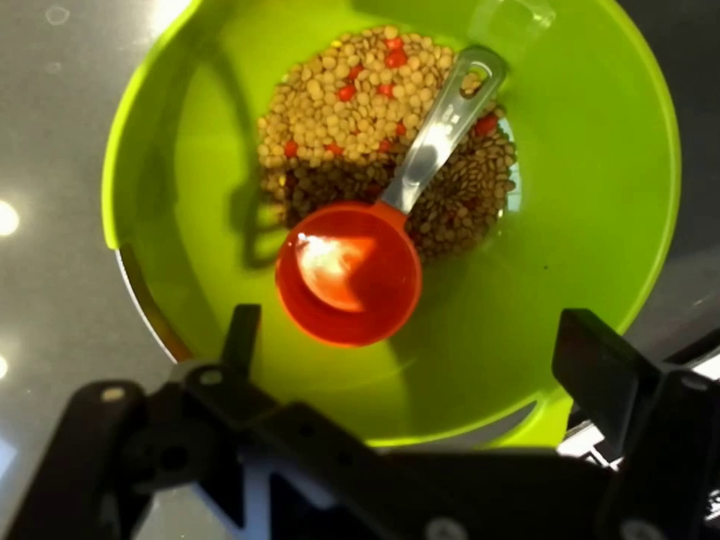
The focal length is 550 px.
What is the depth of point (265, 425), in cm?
9.2
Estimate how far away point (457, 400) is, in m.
0.23
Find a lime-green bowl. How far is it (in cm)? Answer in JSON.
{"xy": [571, 253], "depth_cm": 22.0}
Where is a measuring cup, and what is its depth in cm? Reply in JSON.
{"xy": [348, 259], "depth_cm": 23.6}
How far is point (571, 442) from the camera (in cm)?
30.6
